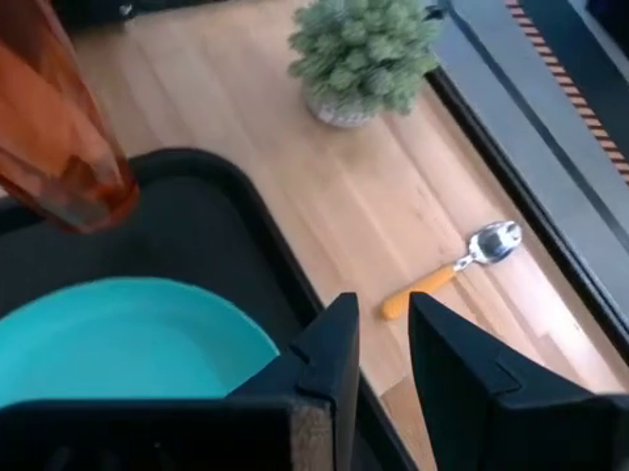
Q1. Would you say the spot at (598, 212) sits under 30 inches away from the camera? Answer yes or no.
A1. No.

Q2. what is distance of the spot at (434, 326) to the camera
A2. Approximately 82 millimetres.

